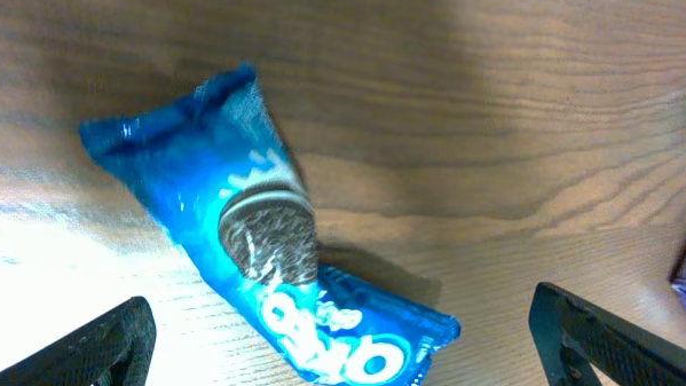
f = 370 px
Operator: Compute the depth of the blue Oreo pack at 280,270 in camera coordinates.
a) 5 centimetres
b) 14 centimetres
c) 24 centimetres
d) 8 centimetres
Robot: b
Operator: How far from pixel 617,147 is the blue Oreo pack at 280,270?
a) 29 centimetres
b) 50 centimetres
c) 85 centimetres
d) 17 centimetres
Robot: a
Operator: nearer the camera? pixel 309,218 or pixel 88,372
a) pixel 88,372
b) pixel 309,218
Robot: a
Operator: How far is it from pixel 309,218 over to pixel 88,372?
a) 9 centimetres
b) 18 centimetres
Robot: a
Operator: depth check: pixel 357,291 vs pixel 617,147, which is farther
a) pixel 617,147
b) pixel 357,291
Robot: a
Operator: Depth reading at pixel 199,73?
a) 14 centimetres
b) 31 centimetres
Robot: a
